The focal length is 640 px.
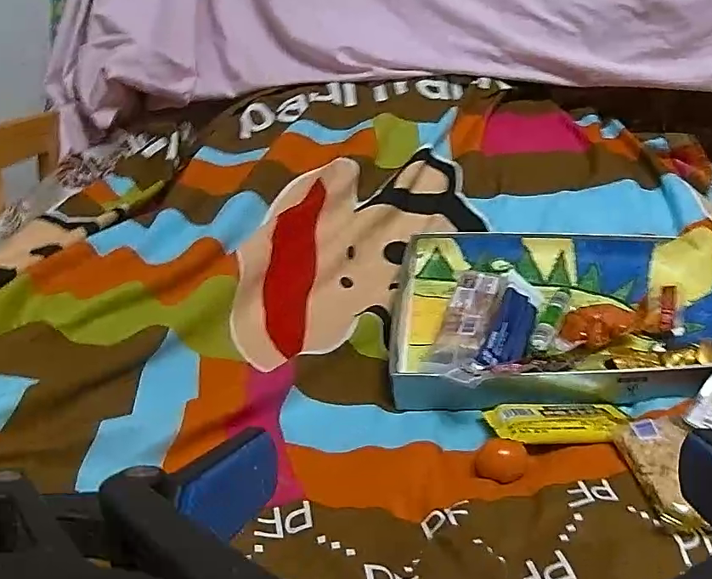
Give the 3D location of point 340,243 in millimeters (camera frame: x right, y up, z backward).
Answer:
(-17, 47, -657)

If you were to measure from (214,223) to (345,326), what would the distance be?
0.587ft

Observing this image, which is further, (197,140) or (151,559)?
(197,140)

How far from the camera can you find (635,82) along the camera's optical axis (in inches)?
32.26

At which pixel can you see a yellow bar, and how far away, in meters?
[550, 420], 0.418 meters

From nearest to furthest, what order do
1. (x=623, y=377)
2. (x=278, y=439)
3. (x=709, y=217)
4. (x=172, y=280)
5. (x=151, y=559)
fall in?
(x=151, y=559), (x=278, y=439), (x=623, y=377), (x=172, y=280), (x=709, y=217)

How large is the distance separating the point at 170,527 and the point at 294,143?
0.71 m

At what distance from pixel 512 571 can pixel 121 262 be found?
42.3 cm

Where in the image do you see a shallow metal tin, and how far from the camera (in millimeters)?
(524, 388), 459 millimeters

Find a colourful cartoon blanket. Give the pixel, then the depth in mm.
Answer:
(133,303), 493 mm

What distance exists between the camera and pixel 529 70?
2.784 ft

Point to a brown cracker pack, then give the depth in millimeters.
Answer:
(658, 461), 357 millimeters

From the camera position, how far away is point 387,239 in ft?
2.26

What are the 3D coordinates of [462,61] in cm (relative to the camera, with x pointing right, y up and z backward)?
(14.7, 33.2, -86.4)

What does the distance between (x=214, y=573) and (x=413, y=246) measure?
0.61 m

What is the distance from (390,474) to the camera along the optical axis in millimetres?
390

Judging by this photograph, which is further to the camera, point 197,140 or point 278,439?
point 197,140

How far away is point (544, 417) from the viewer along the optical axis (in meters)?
0.42

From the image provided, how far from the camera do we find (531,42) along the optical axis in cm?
83.5

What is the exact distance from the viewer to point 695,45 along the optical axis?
2.567 feet

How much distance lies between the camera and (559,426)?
41.1cm
